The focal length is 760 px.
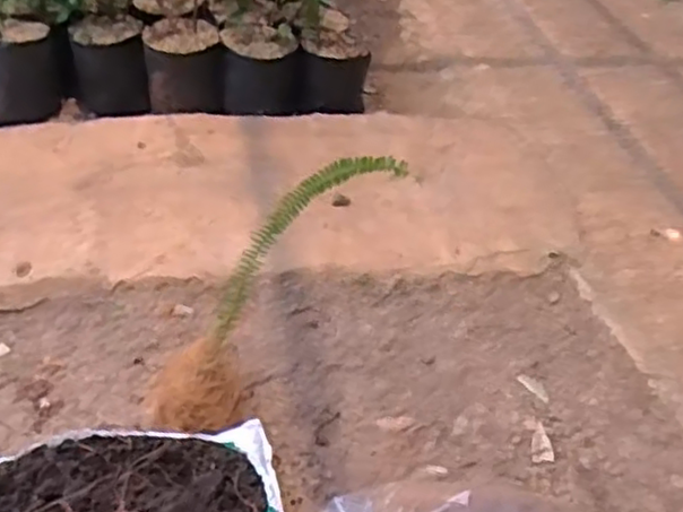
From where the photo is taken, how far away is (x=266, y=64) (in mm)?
1474

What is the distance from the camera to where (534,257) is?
1290 millimetres

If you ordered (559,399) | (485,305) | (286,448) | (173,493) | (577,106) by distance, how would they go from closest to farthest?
(173,493) → (286,448) → (559,399) → (485,305) → (577,106)

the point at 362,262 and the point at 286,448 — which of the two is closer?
the point at 286,448

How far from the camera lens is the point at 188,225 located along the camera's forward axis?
4.049 ft

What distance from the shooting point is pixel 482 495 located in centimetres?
76.8

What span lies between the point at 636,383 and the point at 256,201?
64.7 centimetres

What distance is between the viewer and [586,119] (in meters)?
1.657

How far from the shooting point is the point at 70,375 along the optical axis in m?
1.029

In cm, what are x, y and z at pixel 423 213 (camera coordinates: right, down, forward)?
(14.0, -7.4, 131.8)

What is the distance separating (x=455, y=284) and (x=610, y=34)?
3.576 feet

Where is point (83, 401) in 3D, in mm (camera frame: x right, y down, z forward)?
(-336, 190, 983)

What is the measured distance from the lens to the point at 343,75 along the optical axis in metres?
1.525

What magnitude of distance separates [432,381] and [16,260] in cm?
65.0

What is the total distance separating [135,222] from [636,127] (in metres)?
1.069

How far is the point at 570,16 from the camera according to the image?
2042 mm

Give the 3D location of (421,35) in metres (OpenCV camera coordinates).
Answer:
(0.196, -0.544, 1.892)

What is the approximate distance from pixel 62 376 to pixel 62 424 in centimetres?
8.9

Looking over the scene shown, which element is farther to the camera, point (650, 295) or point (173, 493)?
point (650, 295)

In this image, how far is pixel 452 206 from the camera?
133.8cm

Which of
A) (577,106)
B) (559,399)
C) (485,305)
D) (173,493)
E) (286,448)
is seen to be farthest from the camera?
(577,106)

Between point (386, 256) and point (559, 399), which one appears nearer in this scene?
point (559, 399)

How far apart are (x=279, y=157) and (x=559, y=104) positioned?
683 mm
